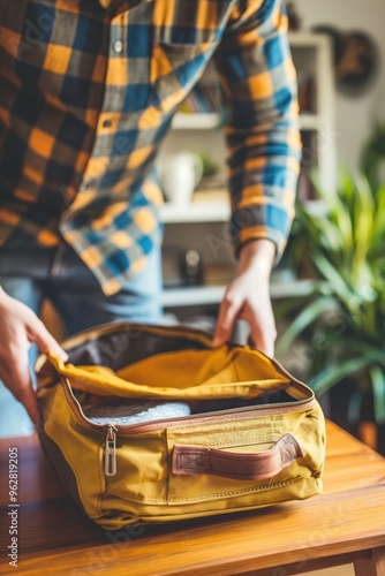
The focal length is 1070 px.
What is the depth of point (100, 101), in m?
1.793
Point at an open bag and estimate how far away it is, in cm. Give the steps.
Pixel: (176, 426)
Edge pixels: (40, 406), (324, 447)
Apparent span = √((324 - 40)² + (447 - 406)²) = 287 px
Physical span ≈ 37.0 cm
Distance from the camera = focal length · physical span / apparent span = 1070 · 37.0 / 287 = 137.9 cm
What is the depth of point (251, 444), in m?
1.361
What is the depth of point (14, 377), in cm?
156.6
